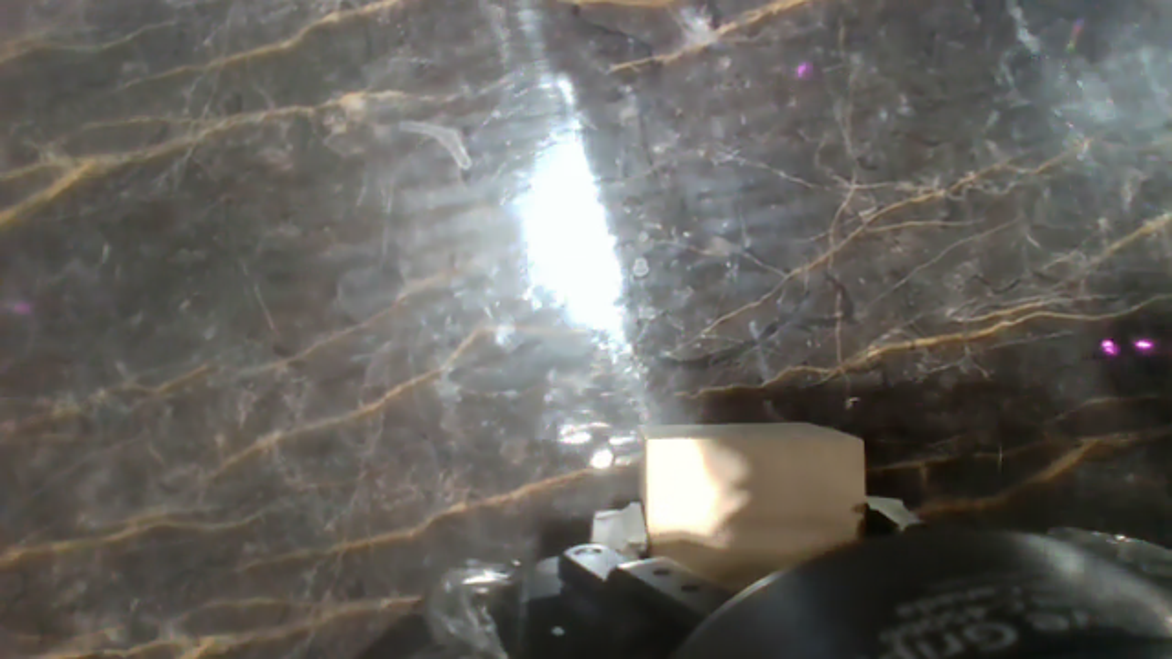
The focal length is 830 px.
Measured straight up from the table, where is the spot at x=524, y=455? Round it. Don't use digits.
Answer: zero centimetres
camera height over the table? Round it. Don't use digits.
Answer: twenty-four centimetres
